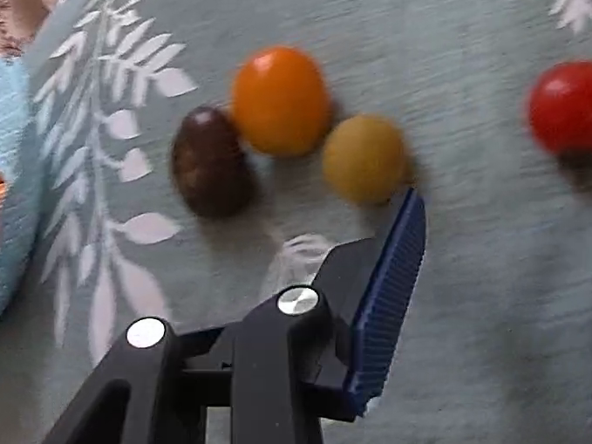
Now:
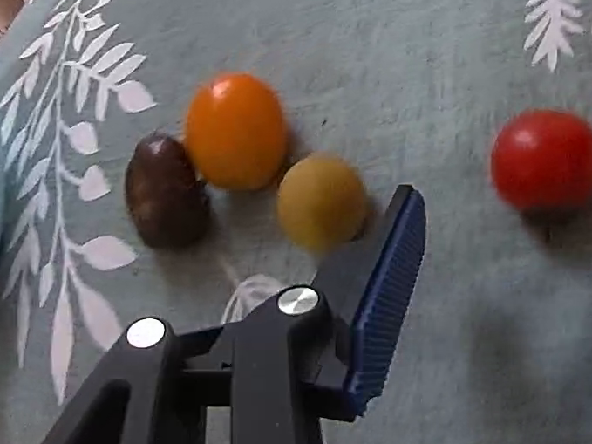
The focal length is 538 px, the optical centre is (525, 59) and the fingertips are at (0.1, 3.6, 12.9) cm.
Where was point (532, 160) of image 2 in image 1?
[564, 108]
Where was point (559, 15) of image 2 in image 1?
out of view
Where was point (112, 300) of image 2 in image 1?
[155, 272]
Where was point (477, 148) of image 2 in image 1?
[511, 105]
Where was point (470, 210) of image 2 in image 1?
[507, 160]
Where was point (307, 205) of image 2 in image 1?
[353, 162]
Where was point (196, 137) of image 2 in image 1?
[242, 107]
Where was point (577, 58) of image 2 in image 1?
out of view
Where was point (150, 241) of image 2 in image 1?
[197, 209]
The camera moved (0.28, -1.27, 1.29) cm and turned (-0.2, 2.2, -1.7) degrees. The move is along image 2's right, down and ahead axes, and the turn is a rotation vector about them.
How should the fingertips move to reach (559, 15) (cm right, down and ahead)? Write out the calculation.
Same point in image 1: out of view, so can't triangulate
Depth by eye: about 18.4 cm
Right of the camera = (x - centre x) * depth / focal length = (559 - 525) * 18.4 / 538 = 1.2 cm
Down from the camera = (y - centre y) * depth / focal length = (15 - 59) * 18.4 / 538 = -1.5 cm
Offset = (right, down, depth) - fingertips = (1.2, -1.5, 18.4) - (0.1, 3.6, 12.9) = (1.1, -5.1, 5.5) cm
Between the fingers? no
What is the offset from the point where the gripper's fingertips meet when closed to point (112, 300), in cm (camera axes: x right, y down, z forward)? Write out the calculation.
Same point in image 1: (155, 272)
Lens distortion: too large to triangulate
Depth by eye: about 14.5 cm
Right of the camera: about -15.9 cm
Down from the camera: about 9.2 cm
Offset = (right, down, depth) - fingertips = (-15.9, 9.2, 14.5) - (0.1, 3.6, 12.9) = (-16.0, 5.6, 1.6) cm
Between the fingers? no
